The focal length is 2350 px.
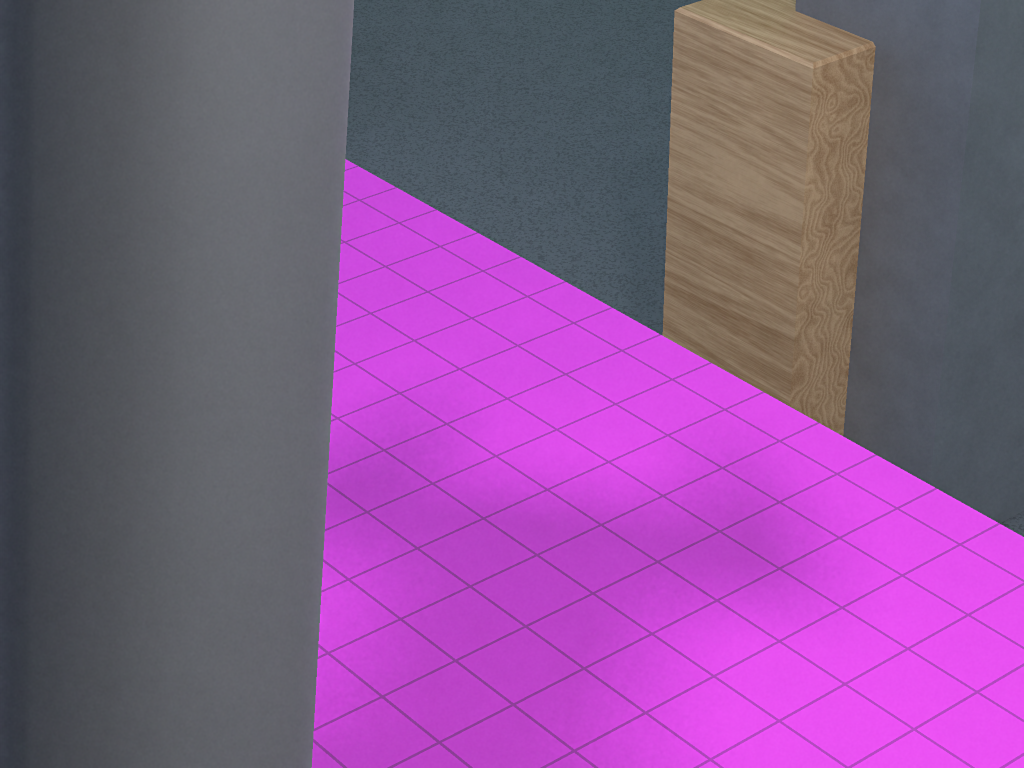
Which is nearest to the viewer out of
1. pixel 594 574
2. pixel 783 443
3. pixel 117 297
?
pixel 117 297

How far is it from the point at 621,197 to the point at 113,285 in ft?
9.883

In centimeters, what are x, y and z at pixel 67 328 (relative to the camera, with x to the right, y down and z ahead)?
(-7.4, -0.9, 39.3)

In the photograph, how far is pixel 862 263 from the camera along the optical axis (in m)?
2.492

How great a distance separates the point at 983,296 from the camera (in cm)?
244.6

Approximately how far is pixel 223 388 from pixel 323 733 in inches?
19.12

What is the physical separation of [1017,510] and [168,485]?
7.715 ft

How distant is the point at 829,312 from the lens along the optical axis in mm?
2501

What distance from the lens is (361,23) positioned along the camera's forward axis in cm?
395.9

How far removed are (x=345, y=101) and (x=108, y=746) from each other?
12.1cm

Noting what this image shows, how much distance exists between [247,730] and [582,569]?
538 mm

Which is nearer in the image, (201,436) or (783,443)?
(201,436)

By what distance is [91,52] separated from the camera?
1.231 feet

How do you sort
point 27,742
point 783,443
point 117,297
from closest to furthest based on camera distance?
point 117,297 → point 27,742 → point 783,443

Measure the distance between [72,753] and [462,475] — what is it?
1.971ft

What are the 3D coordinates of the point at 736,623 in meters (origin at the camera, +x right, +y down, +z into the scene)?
(0.088, 0.094, 0.923)

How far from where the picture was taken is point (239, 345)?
395 millimetres

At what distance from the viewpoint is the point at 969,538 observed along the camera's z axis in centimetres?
97.4

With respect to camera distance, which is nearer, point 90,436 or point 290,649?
point 90,436

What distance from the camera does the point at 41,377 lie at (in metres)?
0.399

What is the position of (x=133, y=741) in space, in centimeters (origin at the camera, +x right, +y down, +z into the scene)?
(-6.7, 6.3, 41.6)

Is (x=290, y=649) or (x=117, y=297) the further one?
(x=290, y=649)

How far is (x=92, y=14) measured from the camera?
1.224ft
